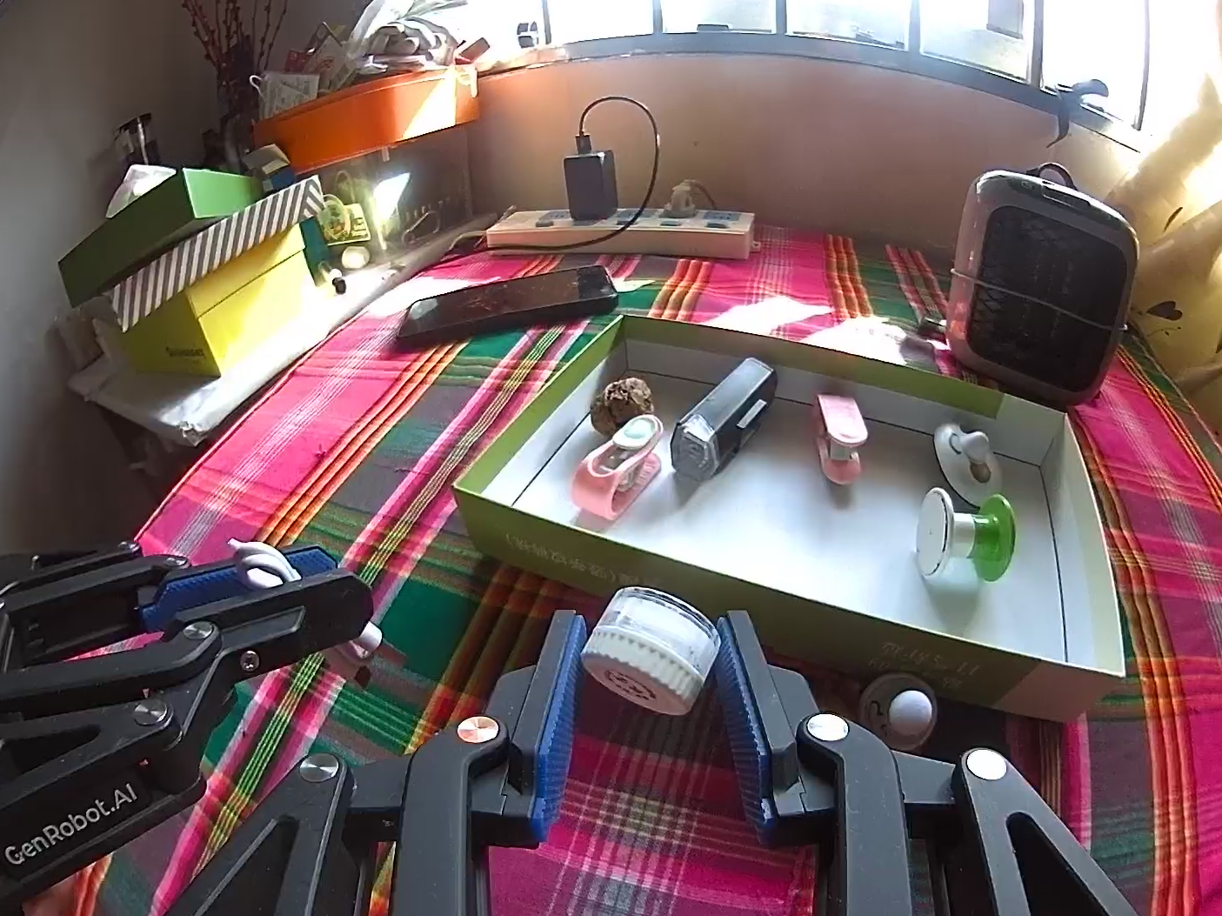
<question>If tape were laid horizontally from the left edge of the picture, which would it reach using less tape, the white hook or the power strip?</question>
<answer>the power strip</answer>
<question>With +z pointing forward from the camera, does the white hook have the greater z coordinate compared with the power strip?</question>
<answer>no</answer>
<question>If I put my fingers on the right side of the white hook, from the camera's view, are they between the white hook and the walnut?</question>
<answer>no</answer>
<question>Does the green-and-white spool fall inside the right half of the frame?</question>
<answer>yes</answer>
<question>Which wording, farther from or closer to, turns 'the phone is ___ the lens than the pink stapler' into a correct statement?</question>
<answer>farther from</answer>
